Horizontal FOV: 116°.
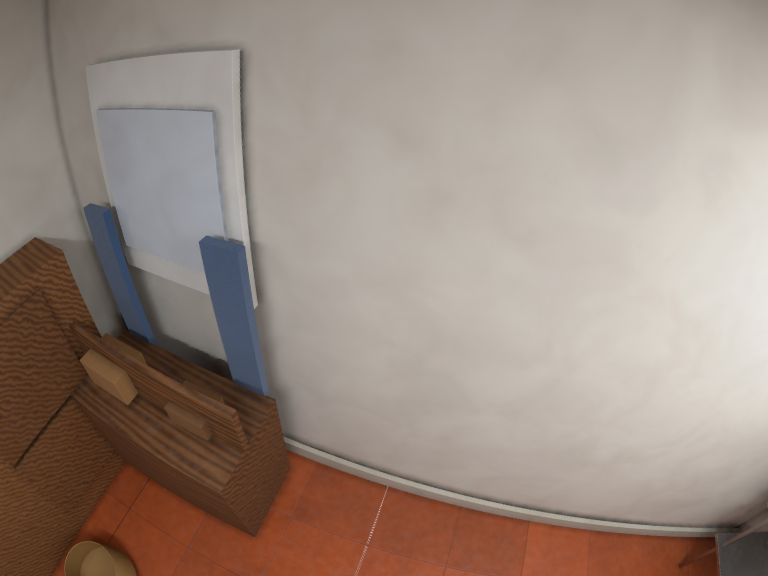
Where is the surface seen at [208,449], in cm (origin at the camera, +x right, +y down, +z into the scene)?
(-79.3, 73.0, 148.7)

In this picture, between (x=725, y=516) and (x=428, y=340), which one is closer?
(x=428, y=340)

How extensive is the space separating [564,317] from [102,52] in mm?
2105

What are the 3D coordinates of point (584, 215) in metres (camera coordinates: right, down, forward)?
(0.578, -0.209, 0.980)

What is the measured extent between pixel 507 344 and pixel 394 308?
443mm

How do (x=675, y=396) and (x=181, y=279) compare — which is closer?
(x=675, y=396)

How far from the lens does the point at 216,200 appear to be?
4.105 ft

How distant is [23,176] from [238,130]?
1364 millimetres

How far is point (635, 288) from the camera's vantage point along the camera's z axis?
1049 millimetres

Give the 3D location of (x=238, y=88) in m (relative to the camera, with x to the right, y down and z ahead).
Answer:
(-0.457, -0.627, 1.022)

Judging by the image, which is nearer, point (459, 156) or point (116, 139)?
point (459, 156)

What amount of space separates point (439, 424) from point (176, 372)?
139.0cm

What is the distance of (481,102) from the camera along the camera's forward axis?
89.3cm

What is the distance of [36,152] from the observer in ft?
4.22

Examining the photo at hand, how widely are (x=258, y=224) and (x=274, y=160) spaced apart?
11.11 inches

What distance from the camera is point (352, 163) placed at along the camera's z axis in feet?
3.65

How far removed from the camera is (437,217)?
3.729 ft

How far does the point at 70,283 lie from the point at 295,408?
1.44m

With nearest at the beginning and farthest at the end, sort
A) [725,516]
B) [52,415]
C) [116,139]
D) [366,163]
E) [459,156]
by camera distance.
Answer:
[459,156]
[366,163]
[116,139]
[52,415]
[725,516]

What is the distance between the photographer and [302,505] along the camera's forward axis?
209.7 cm

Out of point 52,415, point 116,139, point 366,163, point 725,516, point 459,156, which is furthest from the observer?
point 725,516

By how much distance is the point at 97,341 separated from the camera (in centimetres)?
145.5

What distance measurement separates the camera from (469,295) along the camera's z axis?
4.171ft
